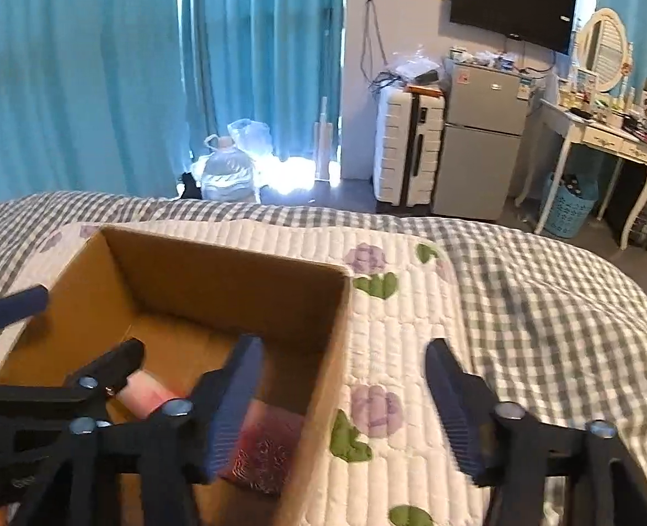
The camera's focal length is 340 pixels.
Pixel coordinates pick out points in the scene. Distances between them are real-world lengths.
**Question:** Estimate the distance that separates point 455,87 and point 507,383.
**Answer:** 1420 mm

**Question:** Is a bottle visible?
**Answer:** yes

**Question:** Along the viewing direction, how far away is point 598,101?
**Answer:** 1226 mm

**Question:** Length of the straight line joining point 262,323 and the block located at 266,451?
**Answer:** 105 mm

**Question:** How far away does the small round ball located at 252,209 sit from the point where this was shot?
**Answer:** not in frame

